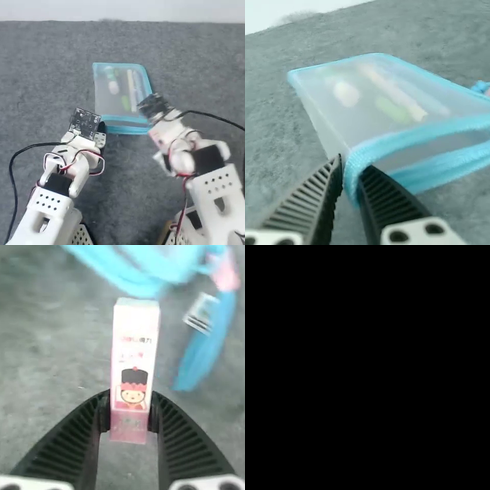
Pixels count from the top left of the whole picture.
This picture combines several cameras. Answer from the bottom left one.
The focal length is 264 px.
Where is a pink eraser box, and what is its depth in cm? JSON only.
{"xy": [134, 363], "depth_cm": 11.1}
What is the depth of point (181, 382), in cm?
22.6
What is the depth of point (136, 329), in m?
0.106
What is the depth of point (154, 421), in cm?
11.9
